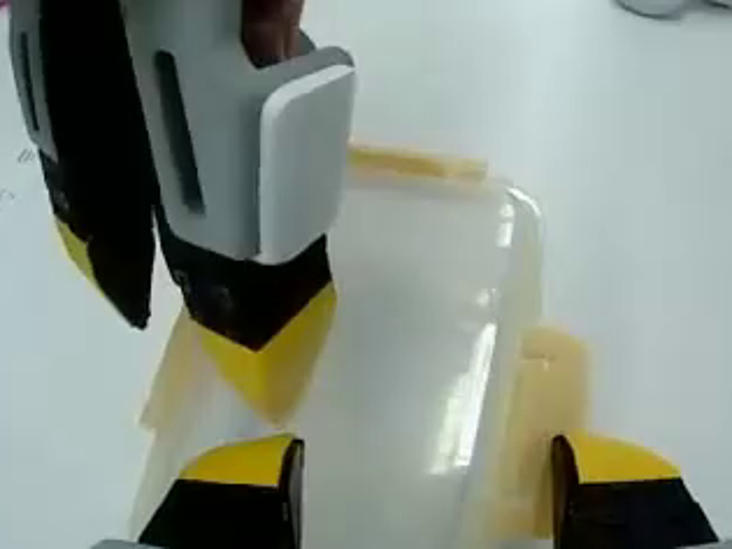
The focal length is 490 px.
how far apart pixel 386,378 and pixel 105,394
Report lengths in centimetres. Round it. Around 15 centimetres.
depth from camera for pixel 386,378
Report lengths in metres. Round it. The depth is 0.22 metres.
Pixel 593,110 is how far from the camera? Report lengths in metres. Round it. 0.26 metres from the camera.
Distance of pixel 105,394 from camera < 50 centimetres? Yes.
